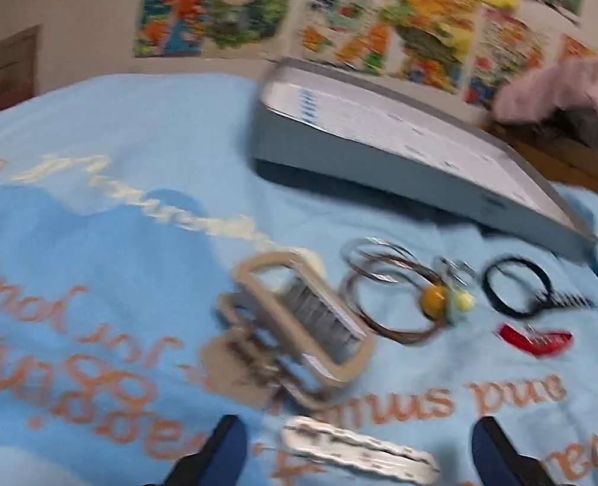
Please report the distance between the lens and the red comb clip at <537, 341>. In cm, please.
Roughly 16.4 cm.
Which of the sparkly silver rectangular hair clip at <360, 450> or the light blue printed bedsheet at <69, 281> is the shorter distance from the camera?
That would be the sparkly silver rectangular hair clip.
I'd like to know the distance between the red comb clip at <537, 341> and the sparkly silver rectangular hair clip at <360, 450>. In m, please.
Around 0.130 m.
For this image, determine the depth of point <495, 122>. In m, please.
1.066 m.
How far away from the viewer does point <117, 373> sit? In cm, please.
About 9.7 cm.
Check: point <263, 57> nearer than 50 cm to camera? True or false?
false
